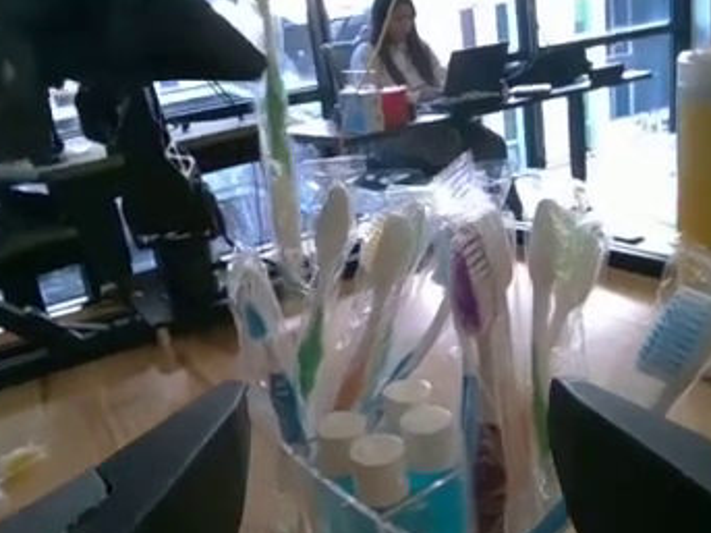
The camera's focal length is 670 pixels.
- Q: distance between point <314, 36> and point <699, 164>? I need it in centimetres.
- 342.6 centimetres
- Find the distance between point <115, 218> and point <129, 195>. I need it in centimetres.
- 33.7 centimetres
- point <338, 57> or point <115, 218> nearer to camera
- Point <115, 218>
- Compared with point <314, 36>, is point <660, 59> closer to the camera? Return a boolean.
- False
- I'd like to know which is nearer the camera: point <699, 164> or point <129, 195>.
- Point <699, 164>
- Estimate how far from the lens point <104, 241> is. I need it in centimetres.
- 96.1 centimetres
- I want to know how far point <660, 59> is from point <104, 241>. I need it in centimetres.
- 469.0 centimetres
